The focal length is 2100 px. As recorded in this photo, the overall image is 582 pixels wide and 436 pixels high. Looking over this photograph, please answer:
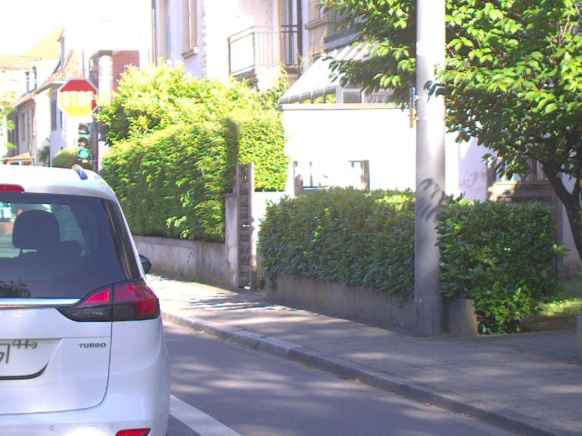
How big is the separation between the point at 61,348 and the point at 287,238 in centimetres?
1922

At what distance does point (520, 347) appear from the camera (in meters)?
18.9

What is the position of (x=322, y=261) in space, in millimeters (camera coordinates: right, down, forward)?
(393, 542, 26235)

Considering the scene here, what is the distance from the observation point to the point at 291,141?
3135cm

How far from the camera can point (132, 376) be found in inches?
351

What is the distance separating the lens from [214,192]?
3357cm

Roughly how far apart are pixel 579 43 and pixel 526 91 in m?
0.82

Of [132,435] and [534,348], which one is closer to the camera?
[132,435]

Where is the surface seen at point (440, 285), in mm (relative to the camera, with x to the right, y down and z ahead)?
(1434, 646, 20299)

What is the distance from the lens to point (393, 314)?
912 inches

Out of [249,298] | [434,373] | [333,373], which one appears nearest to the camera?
[434,373]

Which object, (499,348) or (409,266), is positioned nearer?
(499,348)

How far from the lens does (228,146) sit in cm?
3208

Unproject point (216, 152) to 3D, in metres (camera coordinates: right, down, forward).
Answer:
(-1.17, -1.02, 33.10)

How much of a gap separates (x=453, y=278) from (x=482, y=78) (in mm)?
1924

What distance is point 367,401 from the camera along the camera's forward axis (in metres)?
15.7

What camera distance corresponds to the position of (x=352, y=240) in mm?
24279

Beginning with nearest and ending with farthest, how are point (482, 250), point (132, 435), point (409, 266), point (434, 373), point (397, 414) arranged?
point (132, 435) < point (397, 414) < point (434, 373) < point (482, 250) < point (409, 266)

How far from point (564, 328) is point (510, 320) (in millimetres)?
1084

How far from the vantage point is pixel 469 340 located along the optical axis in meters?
20.0

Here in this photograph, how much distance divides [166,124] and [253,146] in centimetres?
1100

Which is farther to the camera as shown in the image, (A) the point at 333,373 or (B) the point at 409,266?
(B) the point at 409,266

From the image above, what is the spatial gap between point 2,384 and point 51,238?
669 millimetres
